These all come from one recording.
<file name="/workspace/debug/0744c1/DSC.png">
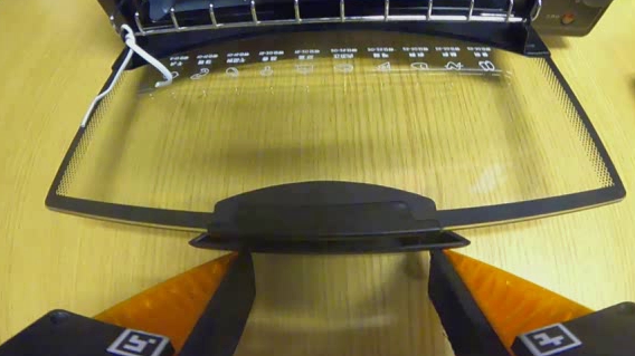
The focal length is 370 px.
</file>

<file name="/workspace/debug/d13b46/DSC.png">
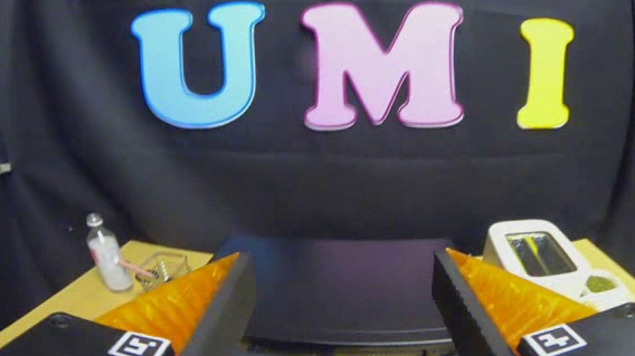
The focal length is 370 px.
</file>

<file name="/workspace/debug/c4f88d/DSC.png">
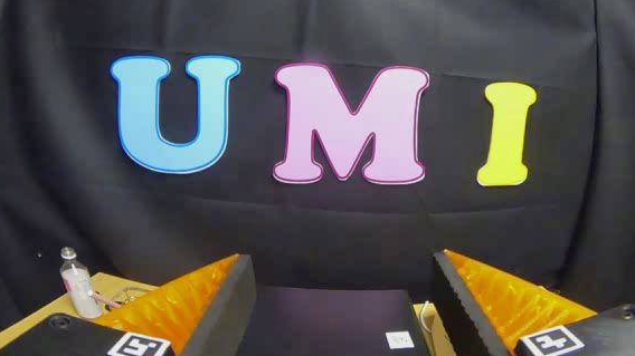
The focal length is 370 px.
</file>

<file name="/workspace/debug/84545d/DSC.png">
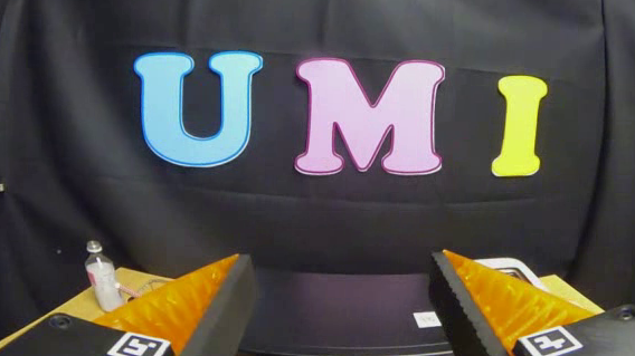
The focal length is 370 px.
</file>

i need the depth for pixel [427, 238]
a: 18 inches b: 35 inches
b
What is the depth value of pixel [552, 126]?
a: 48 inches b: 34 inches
b
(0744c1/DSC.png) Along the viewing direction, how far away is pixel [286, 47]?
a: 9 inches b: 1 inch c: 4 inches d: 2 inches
a
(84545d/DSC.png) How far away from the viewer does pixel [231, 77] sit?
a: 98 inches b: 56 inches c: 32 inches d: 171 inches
c
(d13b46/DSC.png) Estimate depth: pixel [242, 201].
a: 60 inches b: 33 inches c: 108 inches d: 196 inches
b
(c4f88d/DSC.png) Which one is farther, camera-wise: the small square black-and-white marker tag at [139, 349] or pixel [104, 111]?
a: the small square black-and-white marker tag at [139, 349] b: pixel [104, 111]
b
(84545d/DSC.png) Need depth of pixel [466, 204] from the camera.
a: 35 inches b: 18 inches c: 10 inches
a
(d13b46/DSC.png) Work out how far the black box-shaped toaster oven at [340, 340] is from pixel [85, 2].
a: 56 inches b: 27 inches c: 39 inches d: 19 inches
c
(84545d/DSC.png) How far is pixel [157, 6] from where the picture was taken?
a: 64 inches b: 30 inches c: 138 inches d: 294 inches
b
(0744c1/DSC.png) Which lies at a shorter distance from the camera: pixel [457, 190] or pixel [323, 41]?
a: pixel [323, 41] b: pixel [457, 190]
b
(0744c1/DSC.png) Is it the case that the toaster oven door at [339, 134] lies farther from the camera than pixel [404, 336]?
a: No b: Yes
b
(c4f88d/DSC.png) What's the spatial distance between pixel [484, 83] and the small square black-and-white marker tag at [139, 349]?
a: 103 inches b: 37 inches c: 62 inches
b
